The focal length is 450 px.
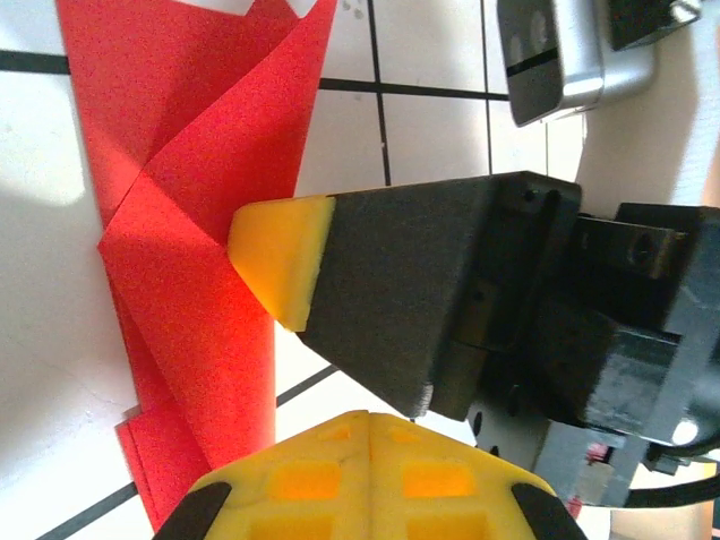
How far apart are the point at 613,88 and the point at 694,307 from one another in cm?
5.6

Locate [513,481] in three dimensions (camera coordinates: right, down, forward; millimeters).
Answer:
(22, 31, 64)

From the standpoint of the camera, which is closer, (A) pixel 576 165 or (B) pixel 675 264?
(B) pixel 675 264

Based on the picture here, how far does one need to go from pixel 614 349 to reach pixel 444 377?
4.1 cm

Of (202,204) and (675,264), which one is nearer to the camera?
(675,264)

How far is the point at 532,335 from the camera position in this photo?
4.02 inches

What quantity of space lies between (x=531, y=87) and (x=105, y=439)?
143mm

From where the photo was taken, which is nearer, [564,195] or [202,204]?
[564,195]

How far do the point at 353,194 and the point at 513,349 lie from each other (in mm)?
52

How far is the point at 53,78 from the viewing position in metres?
0.093

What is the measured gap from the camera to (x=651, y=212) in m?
0.091

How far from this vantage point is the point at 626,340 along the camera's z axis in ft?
0.252

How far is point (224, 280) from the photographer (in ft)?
0.418

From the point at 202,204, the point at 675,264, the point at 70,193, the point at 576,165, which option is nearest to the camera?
the point at 675,264

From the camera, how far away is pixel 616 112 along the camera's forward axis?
110 millimetres

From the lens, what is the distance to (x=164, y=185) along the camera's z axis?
11.3 centimetres

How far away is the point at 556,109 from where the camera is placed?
0.116 m

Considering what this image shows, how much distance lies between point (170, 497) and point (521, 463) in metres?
0.091

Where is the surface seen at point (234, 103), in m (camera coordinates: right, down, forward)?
(-0.035, -0.046, 0.123)

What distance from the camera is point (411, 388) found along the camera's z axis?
0.105 m

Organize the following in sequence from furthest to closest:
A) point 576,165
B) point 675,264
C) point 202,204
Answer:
point 576,165 > point 202,204 > point 675,264

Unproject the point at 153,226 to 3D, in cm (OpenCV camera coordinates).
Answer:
(-5.2, -1.1, 11.1)

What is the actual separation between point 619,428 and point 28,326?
0.118 m
